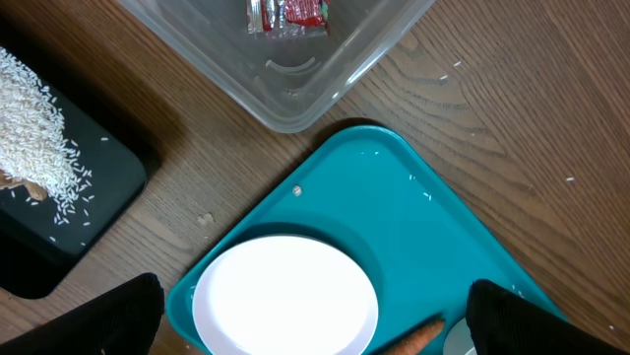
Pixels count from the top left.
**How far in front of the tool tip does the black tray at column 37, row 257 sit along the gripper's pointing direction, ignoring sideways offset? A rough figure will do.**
18 centimetres

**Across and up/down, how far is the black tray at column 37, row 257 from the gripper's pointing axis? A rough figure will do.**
left: 28 centimetres, down: 14 centimetres

